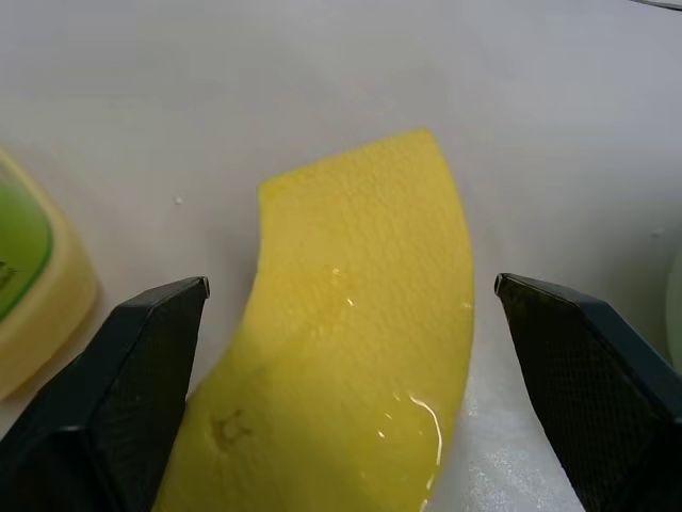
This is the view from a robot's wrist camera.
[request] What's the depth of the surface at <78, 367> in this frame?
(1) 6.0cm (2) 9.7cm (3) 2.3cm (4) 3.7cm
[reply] 1
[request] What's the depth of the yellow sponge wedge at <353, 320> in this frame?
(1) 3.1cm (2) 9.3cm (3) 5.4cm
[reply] 2
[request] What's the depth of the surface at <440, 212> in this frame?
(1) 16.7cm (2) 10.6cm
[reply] 2
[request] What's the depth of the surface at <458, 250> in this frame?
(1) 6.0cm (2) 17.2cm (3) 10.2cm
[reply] 3
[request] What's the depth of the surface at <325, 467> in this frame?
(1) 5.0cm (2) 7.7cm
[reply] 2
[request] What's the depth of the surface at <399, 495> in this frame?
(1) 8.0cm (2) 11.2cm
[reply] 1
